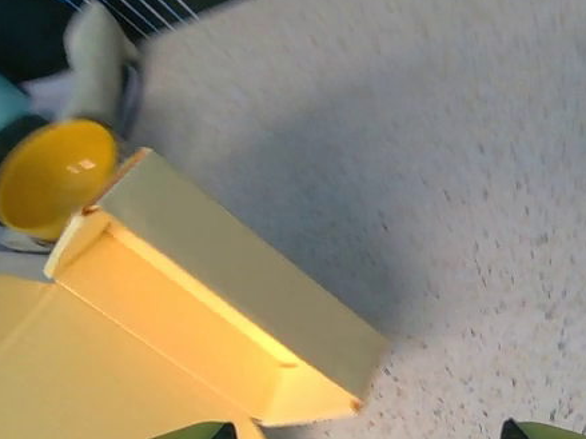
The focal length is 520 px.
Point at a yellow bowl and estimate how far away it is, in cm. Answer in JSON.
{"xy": [60, 167], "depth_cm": 46.4}
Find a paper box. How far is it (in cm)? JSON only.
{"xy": [174, 322], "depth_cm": 28.2}
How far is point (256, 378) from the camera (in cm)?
30.3
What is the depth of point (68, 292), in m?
0.258
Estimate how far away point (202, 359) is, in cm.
28.7
